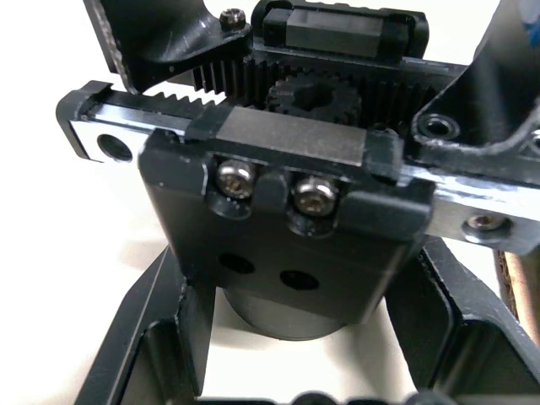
Need depth of the spot at pixel (374, 70) from the camera. Use a full sentence.
The spot at pixel (374, 70) has a depth from the camera of 6.7 centimetres.
Need to know the nearer one: the spot at pixel (78, 207) or the spot at pixel (321, 245). Use a full sentence.
In the depth comparison of the spot at pixel (78, 207) and the spot at pixel (321, 245), the closer one is the spot at pixel (321, 245).
Give me the direct distance from the spot at pixel (231, 94) to the spot at pixel (410, 272). Use a full sentence.
The distance of the spot at pixel (231, 94) from the spot at pixel (410, 272) is about 5.6 centimetres.
is the camera less than 20 centimetres away from the spot at pixel (410, 272)
yes
Say the depth of the spot at pixel (231, 94). Use a full sentence.
The spot at pixel (231, 94) sits 7.4 centimetres from the camera.
Is the separation between the spot at pixel (399, 295) and the camera under 10 centimetres?
yes
